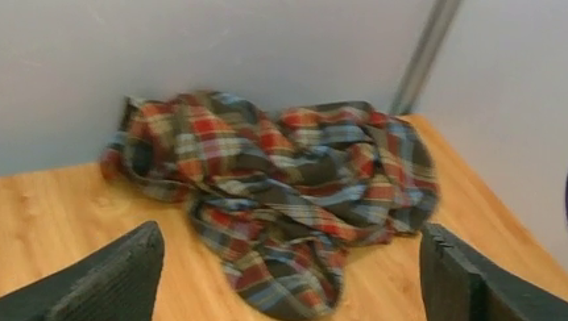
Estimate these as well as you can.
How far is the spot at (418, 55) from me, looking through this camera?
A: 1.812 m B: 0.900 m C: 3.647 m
B
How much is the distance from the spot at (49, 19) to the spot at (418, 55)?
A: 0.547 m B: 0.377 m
A
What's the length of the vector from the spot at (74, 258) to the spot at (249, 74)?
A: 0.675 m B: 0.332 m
B
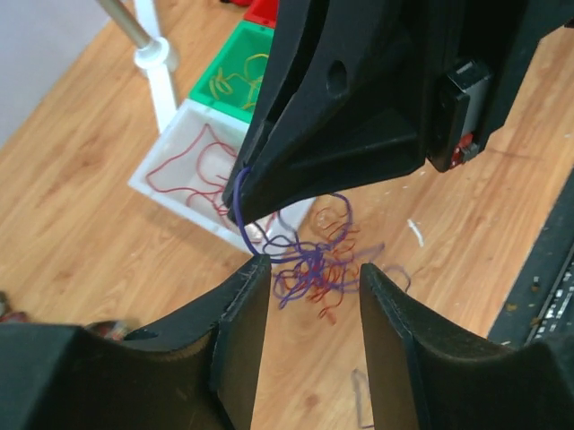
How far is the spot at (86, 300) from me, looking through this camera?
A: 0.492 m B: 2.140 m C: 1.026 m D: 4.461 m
A
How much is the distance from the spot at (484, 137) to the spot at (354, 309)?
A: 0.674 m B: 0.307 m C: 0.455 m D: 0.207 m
B
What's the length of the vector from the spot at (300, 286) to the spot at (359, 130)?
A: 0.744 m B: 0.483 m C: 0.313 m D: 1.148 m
C
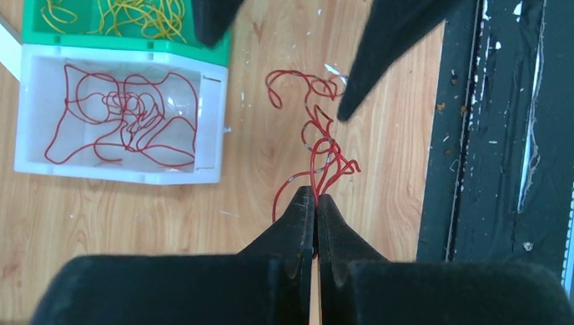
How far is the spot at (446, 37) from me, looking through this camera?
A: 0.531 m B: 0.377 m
B
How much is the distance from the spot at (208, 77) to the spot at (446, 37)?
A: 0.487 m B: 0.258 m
B
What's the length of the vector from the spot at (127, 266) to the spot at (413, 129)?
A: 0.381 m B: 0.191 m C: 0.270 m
A
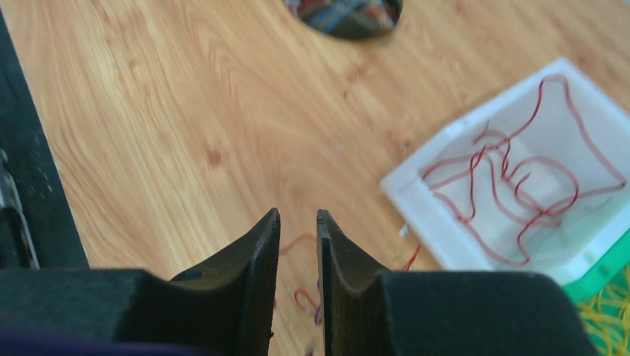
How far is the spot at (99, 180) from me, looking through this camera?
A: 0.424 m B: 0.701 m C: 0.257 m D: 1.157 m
C
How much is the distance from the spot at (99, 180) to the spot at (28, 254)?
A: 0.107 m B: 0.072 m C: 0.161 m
B
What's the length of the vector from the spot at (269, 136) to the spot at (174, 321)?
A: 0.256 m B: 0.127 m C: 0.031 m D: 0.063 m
A
